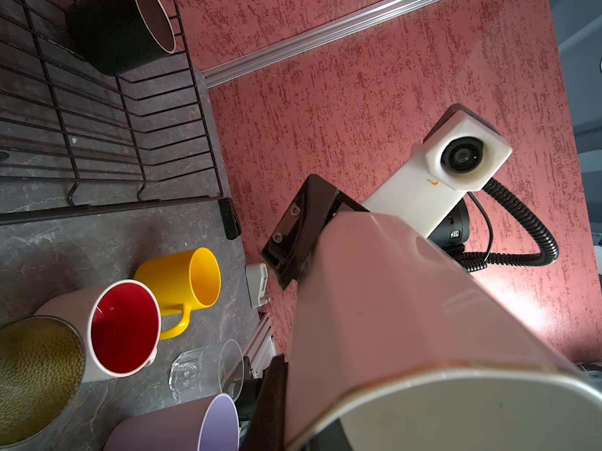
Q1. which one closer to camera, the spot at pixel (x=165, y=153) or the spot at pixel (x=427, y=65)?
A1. The spot at pixel (x=165, y=153).

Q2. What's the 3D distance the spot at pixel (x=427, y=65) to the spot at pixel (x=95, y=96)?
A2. Roughly 780 millimeters.

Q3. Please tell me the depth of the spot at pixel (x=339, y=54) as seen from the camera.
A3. Roughly 744 millimeters.

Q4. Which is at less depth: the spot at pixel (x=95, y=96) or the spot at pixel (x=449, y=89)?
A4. The spot at pixel (x=95, y=96).

